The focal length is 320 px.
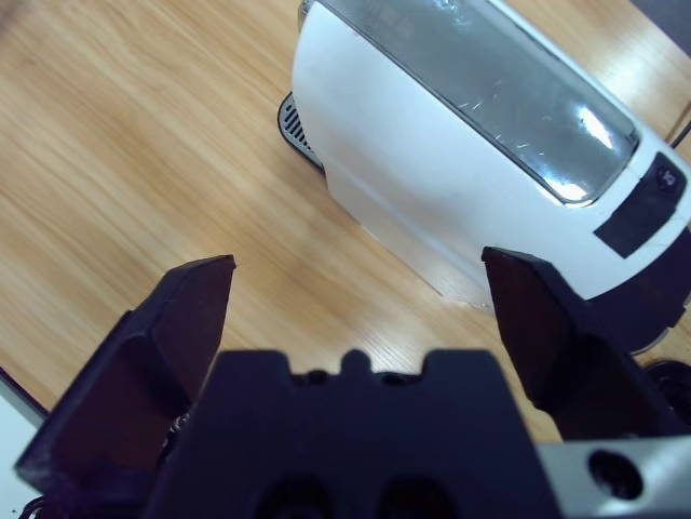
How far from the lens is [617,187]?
0.135m

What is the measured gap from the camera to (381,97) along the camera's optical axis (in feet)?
0.484

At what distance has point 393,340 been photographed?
13.97 inches

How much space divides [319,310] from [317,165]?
0.154 m

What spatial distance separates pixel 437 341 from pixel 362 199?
189 mm

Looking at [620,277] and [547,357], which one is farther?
[620,277]

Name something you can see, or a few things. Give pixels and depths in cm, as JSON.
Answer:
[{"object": "white boxy coffee machine", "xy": [454, 151], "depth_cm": 14.7}]

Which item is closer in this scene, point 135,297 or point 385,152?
point 385,152

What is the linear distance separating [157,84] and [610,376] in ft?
1.486

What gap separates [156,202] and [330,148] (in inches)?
9.59

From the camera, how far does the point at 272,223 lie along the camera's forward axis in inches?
13.83

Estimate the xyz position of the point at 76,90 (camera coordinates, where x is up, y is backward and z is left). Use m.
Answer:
(0.204, -0.345, 0.309)

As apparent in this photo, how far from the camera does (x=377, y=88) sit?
146 millimetres

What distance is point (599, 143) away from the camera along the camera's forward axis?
0.445 feet

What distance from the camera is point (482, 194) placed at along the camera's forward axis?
0.153 m

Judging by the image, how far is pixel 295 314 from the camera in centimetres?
35.2

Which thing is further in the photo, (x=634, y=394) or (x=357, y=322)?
(x=357, y=322)

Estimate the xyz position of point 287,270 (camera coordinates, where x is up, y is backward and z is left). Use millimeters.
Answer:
(4, -352, 73)
